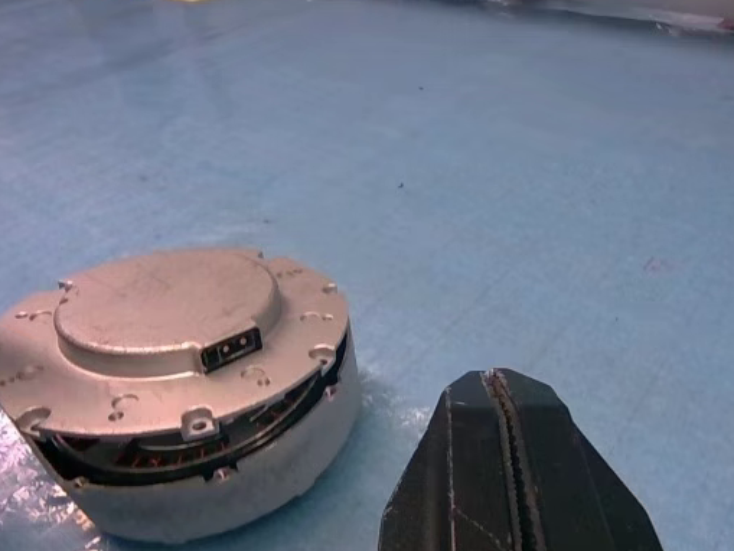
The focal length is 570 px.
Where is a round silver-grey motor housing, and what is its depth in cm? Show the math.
Pixel: (180, 385)
Opposite edges: (38, 456), (347, 311)
Span in pixels = √((347 − 38)² + (456 − 311)²) = 341 px
True span ≈ 8.9 cm
Distance = focal length × true span / span in pixels = 570 × 8.9 / 341 = 14.9 cm
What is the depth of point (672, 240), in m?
0.28
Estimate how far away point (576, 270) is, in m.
0.27
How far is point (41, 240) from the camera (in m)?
0.32
